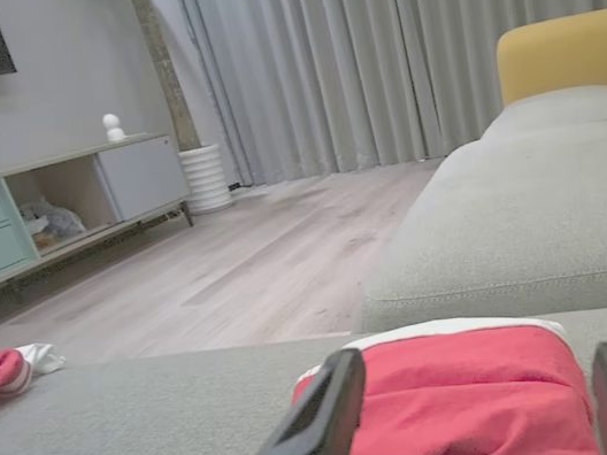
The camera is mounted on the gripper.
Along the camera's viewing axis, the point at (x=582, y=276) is 0.6 m out.
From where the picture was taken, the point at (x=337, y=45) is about 3.9 m away.
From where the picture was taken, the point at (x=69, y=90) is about 3.3 m away.
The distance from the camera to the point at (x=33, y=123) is 3.1 m.
